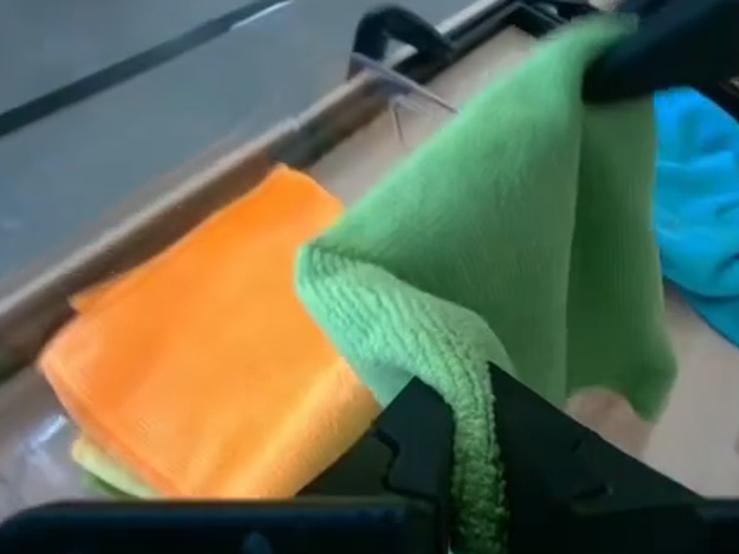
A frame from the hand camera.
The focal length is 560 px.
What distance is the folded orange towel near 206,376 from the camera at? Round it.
approx. 24 cm
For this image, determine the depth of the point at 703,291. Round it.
approx. 35 cm
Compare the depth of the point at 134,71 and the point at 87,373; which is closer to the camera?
the point at 87,373
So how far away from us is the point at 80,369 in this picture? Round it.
approx. 23 cm
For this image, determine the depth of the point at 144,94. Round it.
approx. 159 cm
